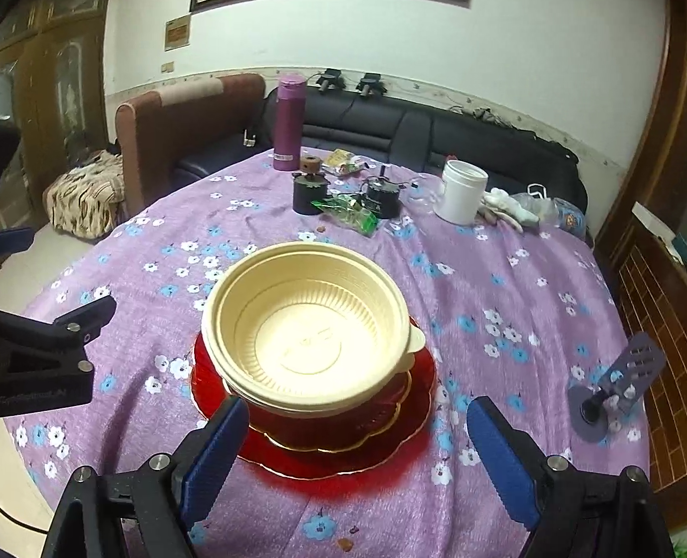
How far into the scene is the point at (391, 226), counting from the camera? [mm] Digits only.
504

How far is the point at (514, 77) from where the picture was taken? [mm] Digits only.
1192

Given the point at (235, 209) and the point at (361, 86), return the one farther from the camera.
point at (361, 86)

